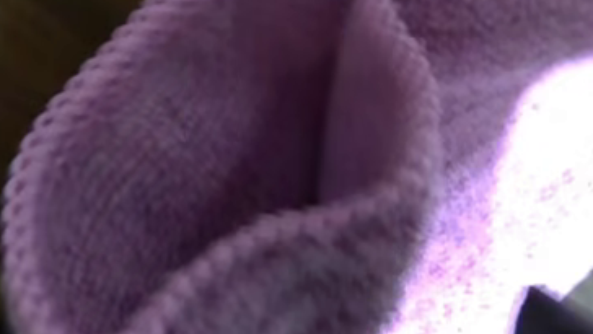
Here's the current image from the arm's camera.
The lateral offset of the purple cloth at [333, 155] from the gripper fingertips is 0.8 centimeters right.
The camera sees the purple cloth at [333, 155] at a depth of 8.8 centimeters.
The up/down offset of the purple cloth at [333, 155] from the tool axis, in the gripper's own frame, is 2.9 centimeters up.
